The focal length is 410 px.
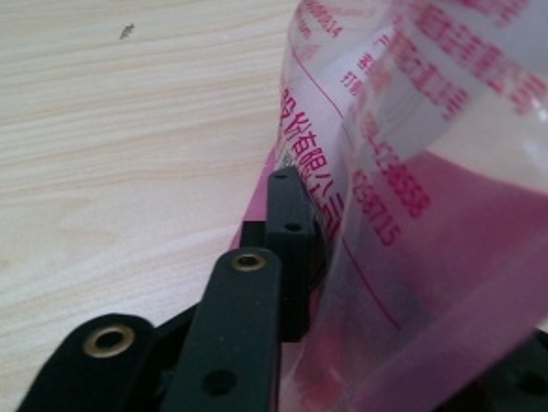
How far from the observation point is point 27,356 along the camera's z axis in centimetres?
13.6

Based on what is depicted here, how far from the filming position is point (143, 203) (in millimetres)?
169

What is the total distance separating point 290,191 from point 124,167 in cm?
11.1

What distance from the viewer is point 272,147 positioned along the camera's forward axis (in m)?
0.184

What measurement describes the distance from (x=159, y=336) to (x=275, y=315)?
0.018 metres

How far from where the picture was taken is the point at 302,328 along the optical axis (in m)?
0.085

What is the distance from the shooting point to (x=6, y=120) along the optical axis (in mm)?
199

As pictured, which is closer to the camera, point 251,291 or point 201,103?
point 251,291

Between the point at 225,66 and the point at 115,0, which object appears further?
the point at 115,0

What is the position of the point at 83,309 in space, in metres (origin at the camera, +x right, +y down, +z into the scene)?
(-0.067, 0.036, 0.144)

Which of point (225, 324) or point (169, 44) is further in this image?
point (169, 44)

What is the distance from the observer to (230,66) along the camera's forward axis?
0.715ft

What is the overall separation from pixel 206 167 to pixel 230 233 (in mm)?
36

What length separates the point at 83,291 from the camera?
0.148m

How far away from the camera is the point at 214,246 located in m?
0.156

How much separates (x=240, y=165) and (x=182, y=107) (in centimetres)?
4.9

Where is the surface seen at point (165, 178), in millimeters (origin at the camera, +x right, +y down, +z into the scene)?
(-46, -12, 176)

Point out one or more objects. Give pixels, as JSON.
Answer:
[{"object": "see-through pink bag", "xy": [464, 165]}]
